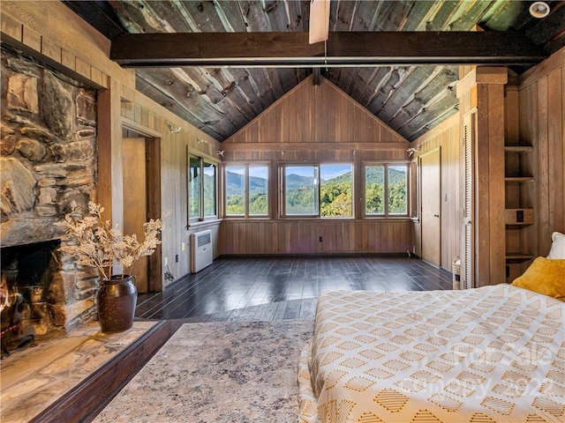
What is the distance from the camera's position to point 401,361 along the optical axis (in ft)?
3.73

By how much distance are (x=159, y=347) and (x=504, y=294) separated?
2574mm

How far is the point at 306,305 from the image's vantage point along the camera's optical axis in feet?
10.5

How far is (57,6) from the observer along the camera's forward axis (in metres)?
1.99

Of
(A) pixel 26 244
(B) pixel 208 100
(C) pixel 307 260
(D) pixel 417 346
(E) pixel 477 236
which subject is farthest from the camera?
(C) pixel 307 260

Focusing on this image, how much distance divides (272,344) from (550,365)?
1718mm

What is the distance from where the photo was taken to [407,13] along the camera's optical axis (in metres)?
3.21

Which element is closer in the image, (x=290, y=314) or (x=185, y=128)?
(x=290, y=314)

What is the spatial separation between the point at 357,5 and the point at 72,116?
351 centimetres

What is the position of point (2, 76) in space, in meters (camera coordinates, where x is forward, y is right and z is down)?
(1.70, -1.68, -0.81)

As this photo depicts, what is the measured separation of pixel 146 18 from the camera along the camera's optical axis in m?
2.66

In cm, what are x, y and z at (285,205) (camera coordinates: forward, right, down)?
(627, 7, -13)

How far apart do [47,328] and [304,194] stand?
4.89 meters

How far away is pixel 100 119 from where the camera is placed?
2.52 m

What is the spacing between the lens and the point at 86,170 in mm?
2400

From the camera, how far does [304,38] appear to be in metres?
2.62

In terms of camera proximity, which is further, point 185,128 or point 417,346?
point 185,128

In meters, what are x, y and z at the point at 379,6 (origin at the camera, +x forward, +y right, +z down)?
(3.37, 1.15, -2.45)

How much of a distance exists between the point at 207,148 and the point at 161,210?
208 centimetres

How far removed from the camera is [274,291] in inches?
147

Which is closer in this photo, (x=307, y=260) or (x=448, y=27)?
(x=448, y=27)

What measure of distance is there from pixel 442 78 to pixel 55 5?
4.19 m

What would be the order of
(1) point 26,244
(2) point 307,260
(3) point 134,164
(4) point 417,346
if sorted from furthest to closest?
(2) point 307,260 > (3) point 134,164 > (1) point 26,244 > (4) point 417,346
